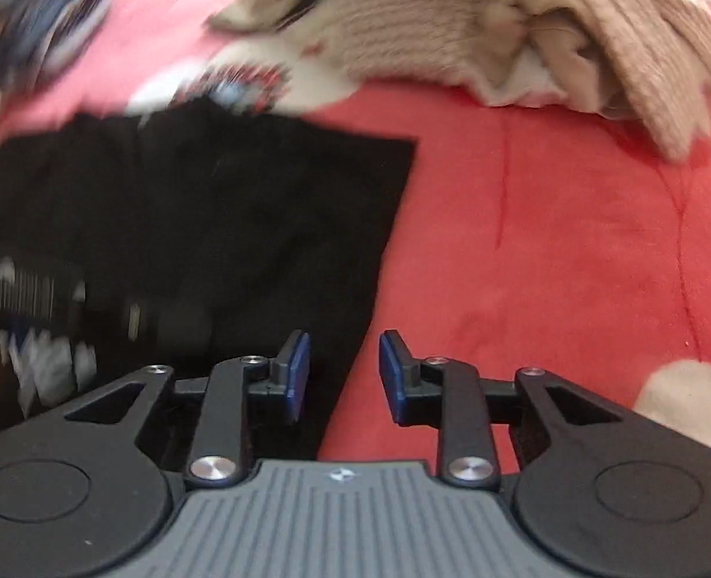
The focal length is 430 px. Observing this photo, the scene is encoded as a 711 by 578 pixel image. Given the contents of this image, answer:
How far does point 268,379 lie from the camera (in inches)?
3.85

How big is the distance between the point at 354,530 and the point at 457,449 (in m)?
0.023

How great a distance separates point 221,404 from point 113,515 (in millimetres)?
33

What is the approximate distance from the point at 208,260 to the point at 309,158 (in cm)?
10.2

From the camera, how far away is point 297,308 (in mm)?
244

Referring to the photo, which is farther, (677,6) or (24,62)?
(24,62)

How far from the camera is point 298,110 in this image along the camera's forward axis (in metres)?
0.353

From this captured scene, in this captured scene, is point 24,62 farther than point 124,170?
Yes

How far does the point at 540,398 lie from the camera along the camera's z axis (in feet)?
0.261

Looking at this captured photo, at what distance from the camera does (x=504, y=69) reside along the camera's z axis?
312 mm

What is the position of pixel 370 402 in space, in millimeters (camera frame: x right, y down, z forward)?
(8, 58, 219)

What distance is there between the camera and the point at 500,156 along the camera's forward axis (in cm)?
30.3

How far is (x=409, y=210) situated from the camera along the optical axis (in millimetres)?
284

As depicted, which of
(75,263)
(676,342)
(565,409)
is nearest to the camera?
(565,409)

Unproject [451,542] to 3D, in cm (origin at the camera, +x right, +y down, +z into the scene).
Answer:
(1.2, 3.2, 4.8)

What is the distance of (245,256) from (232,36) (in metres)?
0.345

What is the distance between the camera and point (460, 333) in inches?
9.33

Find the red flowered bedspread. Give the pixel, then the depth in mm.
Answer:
[568,240], 260 mm
